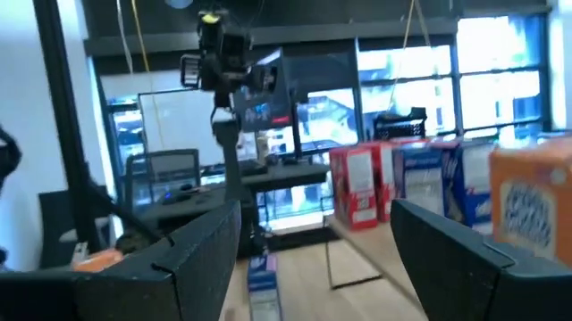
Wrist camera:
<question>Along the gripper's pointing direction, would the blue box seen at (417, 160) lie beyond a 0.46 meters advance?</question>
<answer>no</answer>
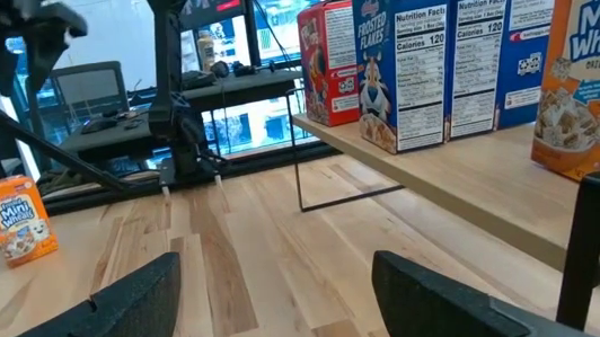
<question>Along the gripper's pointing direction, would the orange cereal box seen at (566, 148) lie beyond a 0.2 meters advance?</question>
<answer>no</answer>
